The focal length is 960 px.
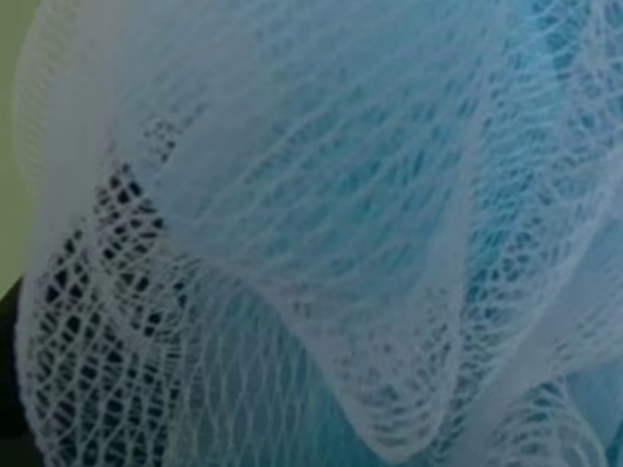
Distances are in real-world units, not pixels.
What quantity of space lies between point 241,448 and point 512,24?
0.037 metres

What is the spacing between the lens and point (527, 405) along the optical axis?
67mm

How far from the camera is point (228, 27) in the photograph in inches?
2.58

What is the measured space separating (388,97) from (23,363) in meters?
0.033

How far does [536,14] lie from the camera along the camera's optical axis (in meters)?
0.063

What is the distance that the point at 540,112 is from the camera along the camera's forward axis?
6.3 centimetres

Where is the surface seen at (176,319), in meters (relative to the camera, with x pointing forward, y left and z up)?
(0.071, 0.009, -0.006)

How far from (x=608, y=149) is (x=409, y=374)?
2.1 centimetres

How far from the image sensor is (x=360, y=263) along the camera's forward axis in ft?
0.219

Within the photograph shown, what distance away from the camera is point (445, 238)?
6.5 cm

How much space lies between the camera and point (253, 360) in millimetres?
71

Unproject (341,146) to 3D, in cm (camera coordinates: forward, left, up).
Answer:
(6.6, -0.2, 0.6)

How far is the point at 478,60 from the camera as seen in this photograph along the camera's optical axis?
6.3 cm

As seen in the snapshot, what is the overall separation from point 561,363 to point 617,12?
0.081 ft

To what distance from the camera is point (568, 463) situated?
0.067 metres

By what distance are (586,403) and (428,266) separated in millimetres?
15

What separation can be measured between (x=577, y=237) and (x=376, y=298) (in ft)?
0.047

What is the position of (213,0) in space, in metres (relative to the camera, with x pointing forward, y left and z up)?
(0.066, 0.006, 0.015)
